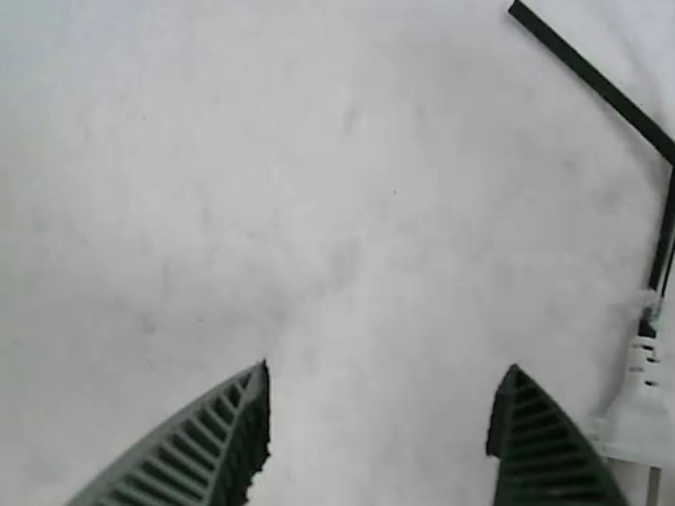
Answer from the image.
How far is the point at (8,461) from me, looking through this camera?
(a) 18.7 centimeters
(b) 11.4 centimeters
a
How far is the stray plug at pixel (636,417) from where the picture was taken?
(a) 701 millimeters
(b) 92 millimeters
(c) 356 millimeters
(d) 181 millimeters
d
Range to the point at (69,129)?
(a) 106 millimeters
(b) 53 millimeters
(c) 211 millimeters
c
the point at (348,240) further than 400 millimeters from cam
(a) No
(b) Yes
a
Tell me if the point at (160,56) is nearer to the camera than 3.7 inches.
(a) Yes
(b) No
b
